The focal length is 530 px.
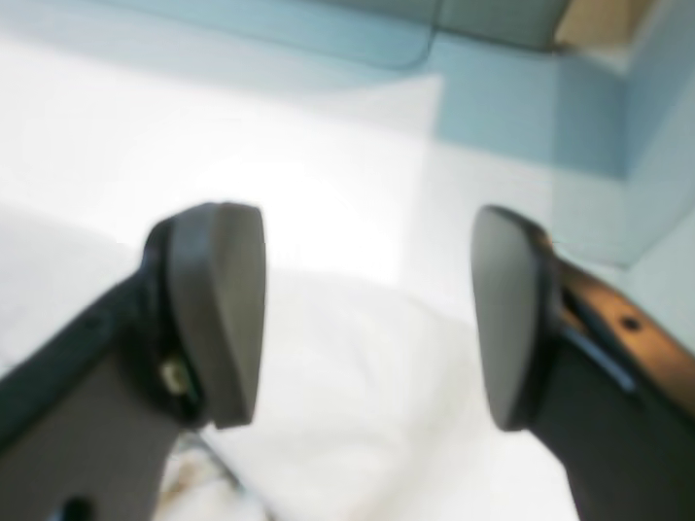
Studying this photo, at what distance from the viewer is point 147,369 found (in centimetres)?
8.5

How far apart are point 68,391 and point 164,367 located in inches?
0.87

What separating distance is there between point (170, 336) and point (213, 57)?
0.419 m

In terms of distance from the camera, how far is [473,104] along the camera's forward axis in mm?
455

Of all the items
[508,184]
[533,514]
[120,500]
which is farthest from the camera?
[508,184]

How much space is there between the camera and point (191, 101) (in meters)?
0.432

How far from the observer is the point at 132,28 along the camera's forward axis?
18.26 inches

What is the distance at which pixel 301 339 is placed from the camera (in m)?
0.347

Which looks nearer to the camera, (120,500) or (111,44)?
(120,500)

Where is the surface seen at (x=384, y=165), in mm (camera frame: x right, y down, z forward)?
(29, -73, 418)

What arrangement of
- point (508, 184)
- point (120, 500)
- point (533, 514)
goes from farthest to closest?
point (508, 184), point (533, 514), point (120, 500)

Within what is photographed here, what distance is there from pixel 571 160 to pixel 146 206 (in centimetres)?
33.3

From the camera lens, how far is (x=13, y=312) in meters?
0.341

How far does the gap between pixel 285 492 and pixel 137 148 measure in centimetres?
26.9

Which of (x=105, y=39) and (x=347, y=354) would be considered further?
(x=105, y=39)

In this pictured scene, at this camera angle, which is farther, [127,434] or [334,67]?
[334,67]

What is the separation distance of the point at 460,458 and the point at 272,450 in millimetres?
114

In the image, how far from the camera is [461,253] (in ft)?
1.269

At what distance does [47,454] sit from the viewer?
0.064 m

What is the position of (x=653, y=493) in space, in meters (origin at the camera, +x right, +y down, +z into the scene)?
(0.039, 0.030, 0.065)

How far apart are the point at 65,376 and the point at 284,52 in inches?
17.33

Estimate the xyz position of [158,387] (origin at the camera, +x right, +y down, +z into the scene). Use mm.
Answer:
(-31, 21, 89)

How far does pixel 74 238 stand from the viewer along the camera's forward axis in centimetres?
36.9
